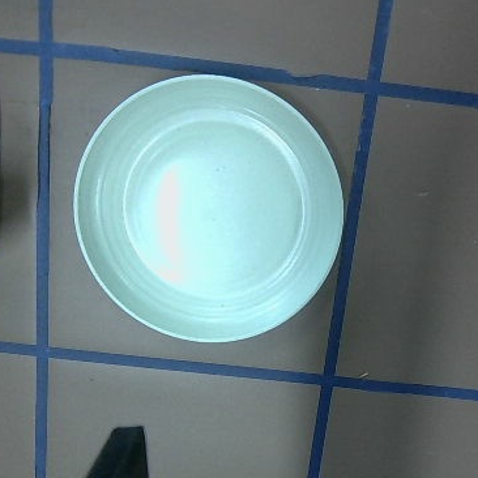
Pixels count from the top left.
What is the current distance between the fingertips and the plate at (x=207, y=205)?
32.7 cm
